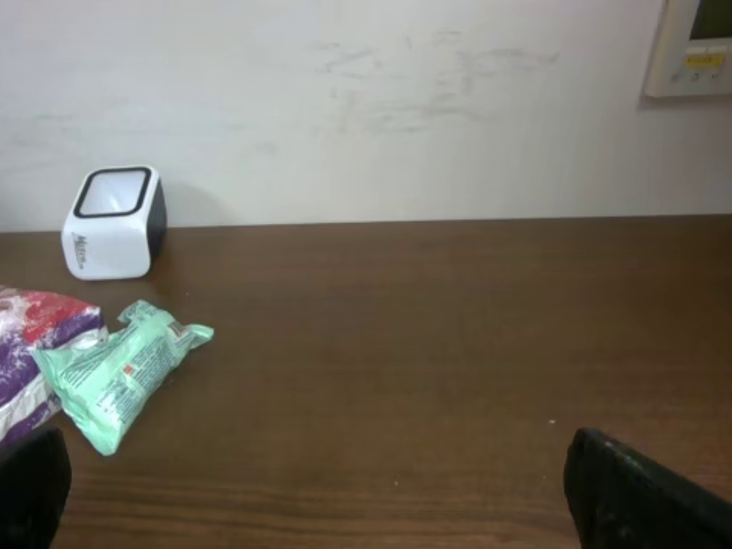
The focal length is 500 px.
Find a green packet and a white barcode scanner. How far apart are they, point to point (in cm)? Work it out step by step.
Green packet: pixel (104, 375), depth ≈ 32.1 cm
White barcode scanner: pixel (113, 231), depth ≈ 50.7 cm
Offset across the image ≈ 12.9 cm
Depth offset = 50.7 − 32.1 = 18.6 cm
Distance = √(offset across the image² + depth offset²) = √(12.9² + 18.6²) = 22.6 cm
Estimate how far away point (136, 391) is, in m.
0.320
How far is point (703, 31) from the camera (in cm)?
49.5
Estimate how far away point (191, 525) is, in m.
0.274
